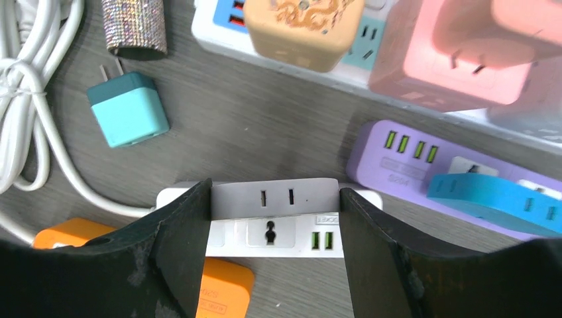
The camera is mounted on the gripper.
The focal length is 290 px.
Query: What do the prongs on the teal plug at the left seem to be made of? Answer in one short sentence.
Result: The prongs seem to be made of metal.
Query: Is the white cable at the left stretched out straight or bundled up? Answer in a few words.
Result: Bundled up in loops
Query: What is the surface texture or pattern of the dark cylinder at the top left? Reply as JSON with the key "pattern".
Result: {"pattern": "speckled"}
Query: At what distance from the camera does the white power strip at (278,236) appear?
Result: ~0.201 meters
